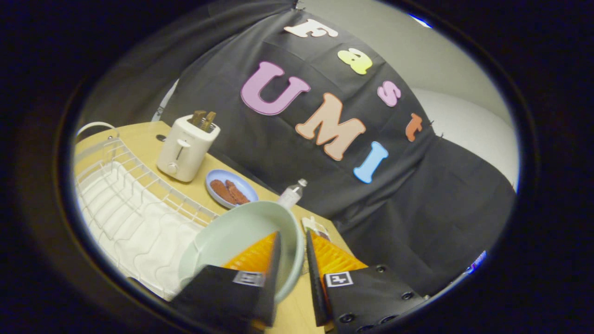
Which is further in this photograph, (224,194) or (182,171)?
(224,194)

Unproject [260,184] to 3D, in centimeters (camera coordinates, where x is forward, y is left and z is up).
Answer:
(81.5, 21.4, -7.5)

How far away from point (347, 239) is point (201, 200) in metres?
1.122

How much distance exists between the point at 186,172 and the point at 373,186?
3.442 feet

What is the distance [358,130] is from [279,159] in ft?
1.685

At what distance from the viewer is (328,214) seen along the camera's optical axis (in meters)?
0.949

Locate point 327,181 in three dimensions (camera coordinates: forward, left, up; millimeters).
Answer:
(893, -168, -59)

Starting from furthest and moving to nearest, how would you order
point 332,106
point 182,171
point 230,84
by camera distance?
point 332,106, point 230,84, point 182,171

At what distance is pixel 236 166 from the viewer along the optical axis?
0.754 metres

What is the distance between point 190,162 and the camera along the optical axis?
0.342 meters

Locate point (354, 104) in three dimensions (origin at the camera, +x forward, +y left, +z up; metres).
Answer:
(0.786, -0.332, 0.476)

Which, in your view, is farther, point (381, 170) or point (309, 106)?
point (381, 170)

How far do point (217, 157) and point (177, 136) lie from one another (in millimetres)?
435

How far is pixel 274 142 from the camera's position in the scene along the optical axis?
75.5 centimetres

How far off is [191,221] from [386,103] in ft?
4.024

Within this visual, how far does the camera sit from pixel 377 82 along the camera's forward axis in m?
0.767

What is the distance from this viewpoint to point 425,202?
2.823 feet

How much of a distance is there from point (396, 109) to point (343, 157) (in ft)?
2.018

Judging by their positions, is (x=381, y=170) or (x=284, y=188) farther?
(x=381, y=170)

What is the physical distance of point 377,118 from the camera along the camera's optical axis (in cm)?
84.5

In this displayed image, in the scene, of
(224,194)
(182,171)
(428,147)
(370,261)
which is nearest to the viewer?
(182,171)

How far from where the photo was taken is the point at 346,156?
0.871 meters

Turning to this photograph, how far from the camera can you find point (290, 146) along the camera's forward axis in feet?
2.562
